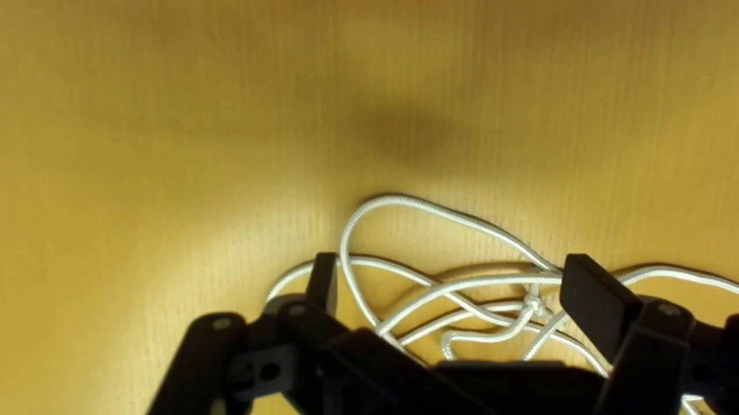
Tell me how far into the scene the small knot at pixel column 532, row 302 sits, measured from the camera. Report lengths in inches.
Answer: 11.3 inches
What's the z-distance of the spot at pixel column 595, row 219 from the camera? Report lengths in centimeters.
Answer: 28.6 centimeters
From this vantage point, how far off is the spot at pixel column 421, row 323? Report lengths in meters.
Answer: 0.300 meters
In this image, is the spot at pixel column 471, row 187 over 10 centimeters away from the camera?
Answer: yes
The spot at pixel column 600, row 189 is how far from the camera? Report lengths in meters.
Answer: 0.282 meters
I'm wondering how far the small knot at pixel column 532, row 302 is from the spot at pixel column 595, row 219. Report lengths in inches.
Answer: 2.8 inches
